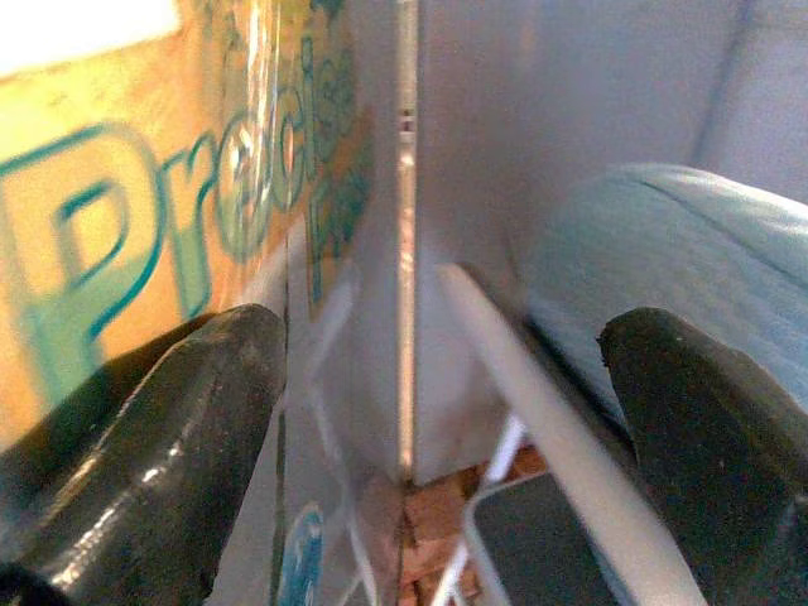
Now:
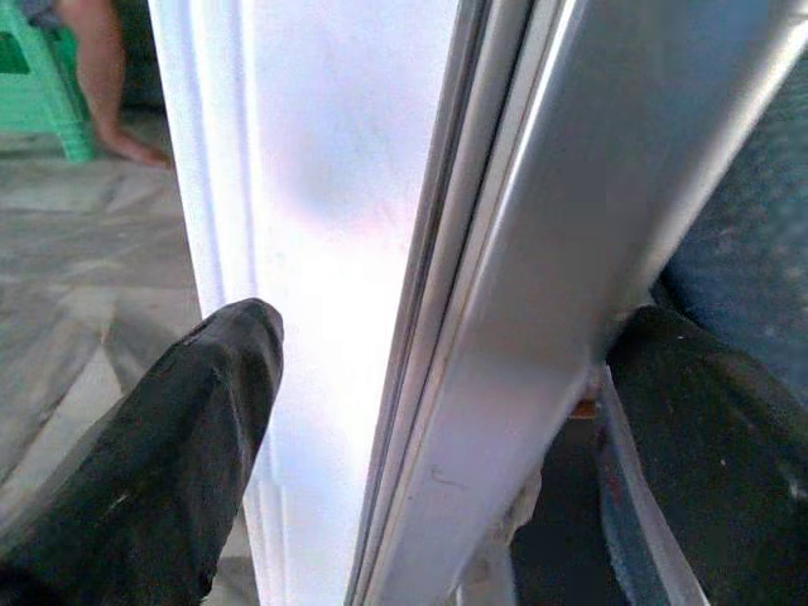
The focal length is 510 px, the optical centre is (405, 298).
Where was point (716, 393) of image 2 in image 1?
on the gripper
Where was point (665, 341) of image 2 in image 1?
on the gripper
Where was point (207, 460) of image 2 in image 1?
on the gripper
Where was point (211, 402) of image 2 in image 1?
on the gripper
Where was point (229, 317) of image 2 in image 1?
on the gripper
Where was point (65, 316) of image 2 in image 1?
out of view
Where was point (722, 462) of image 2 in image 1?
on the gripper
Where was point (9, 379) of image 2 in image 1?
out of view
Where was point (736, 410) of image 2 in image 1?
on the gripper
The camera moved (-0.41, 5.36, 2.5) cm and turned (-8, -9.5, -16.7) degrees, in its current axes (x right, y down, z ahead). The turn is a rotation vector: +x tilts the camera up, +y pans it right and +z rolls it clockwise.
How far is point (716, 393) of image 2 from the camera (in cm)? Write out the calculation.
In image 1: it moves with the camera, so can't triangulate
Depth ≈ 6.8 cm
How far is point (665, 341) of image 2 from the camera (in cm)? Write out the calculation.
In image 1: it moves with the camera, so can't triangulate
Depth ≈ 7.9 cm
